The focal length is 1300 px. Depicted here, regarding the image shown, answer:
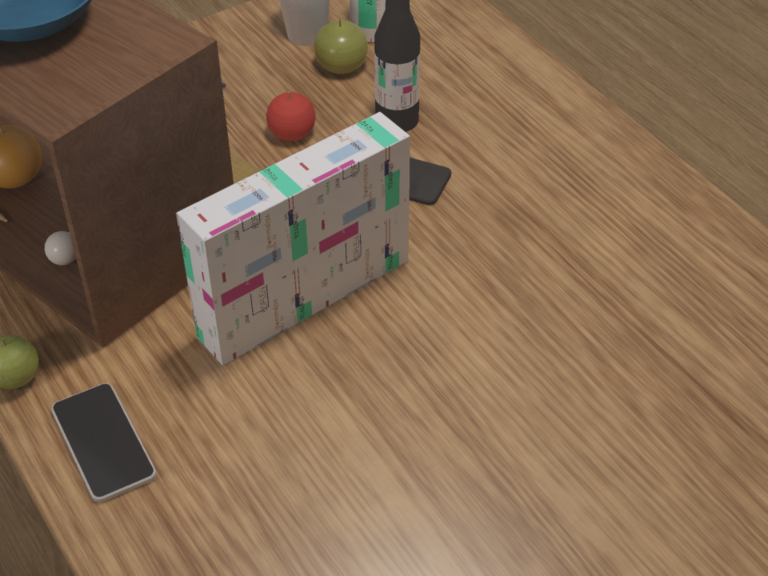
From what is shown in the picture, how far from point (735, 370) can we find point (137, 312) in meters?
0.69

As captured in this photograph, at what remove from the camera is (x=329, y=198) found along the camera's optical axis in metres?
1.43

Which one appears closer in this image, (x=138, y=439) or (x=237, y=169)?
(x=138, y=439)

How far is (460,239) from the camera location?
1.62 metres

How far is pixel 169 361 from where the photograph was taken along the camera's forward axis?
1486 millimetres

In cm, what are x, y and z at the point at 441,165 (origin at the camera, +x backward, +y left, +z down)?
(-171.9, -7.6, -16.3)

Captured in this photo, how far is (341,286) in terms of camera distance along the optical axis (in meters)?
1.54

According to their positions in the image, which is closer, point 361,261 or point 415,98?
point 361,261

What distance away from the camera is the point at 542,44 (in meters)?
2.94

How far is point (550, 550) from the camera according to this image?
1312mm

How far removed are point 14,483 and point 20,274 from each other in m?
0.66

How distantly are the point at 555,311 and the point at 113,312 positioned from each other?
20.32 inches

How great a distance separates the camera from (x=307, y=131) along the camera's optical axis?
1.73 metres

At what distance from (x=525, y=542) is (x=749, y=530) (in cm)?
23.1

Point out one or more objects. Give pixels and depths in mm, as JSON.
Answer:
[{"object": "ball", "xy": [60, 248], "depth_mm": 1548}]

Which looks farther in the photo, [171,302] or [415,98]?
[415,98]

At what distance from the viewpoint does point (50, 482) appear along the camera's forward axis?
54.00 inches

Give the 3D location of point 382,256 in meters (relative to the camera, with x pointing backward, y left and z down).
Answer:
(-1.555, 0.001, -0.038)
